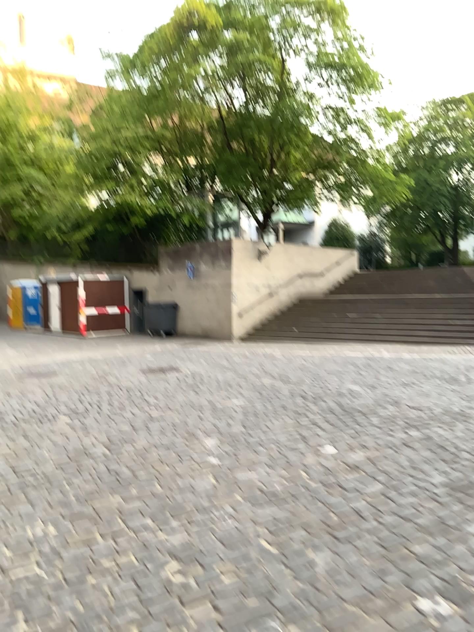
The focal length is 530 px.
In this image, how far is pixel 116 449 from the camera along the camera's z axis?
15.7 feet

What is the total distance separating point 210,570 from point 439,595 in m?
1.10

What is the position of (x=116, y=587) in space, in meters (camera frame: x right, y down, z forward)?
(-0.59, 1.33, 2.57)

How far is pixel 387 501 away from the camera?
3.45 m

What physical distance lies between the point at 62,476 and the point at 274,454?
5.67ft

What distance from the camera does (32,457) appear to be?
15.4 feet

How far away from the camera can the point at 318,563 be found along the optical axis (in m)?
2.74

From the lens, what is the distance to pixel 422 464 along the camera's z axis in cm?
410

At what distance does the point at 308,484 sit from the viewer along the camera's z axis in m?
3.80

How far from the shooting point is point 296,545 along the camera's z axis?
292 centimetres

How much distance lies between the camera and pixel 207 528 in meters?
3.15

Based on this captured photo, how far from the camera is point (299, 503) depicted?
3469 millimetres

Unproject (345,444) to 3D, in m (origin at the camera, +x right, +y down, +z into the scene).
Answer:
(0.96, 1.16, 4.71)

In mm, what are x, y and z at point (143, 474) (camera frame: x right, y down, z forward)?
(-742, 1252, 4133)
